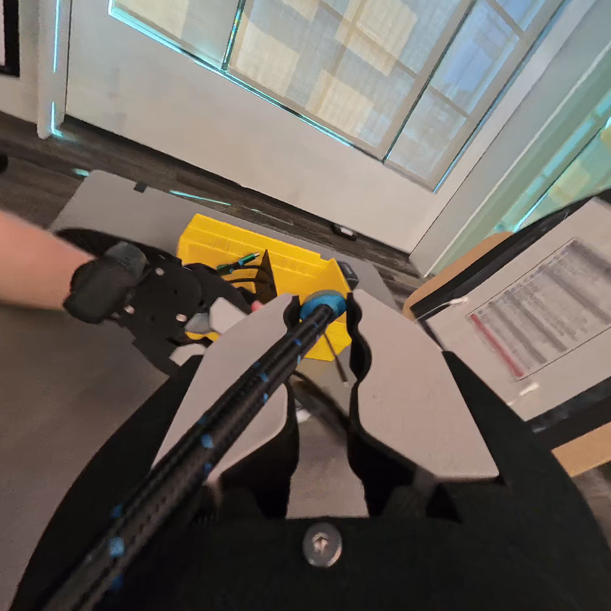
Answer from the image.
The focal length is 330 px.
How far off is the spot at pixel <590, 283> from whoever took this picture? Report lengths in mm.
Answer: It's 388 mm away.
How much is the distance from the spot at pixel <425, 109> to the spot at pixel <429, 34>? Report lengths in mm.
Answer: ~525 mm
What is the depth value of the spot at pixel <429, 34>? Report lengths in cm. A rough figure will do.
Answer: That's 260 cm.
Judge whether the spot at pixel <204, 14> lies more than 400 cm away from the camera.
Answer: nope
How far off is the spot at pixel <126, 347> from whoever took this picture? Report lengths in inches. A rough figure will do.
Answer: Somewhere near 17 in.
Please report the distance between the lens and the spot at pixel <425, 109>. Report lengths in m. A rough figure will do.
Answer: The depth is 2.95 m.
